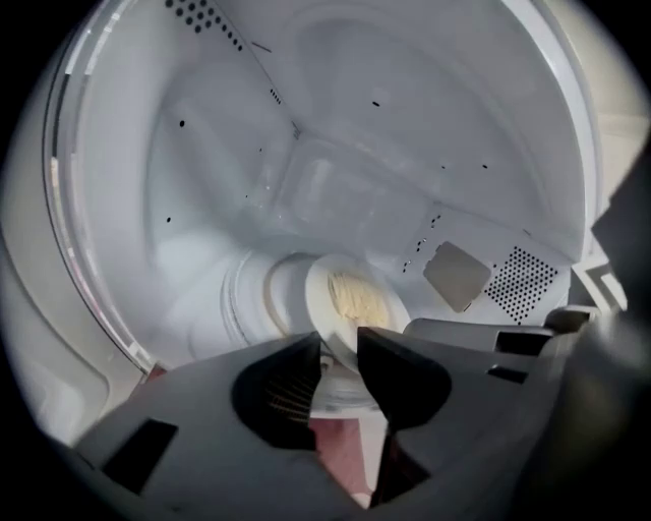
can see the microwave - Yes.
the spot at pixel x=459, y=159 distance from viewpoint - 116 millimetres.
